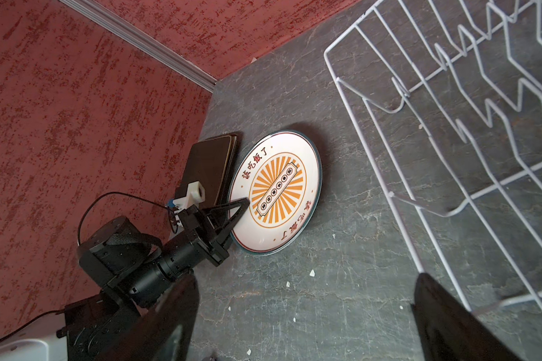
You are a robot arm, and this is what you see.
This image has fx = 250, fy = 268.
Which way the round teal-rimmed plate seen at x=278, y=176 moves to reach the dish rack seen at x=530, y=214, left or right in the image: right.
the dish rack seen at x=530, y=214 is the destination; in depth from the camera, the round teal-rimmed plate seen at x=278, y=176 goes closer
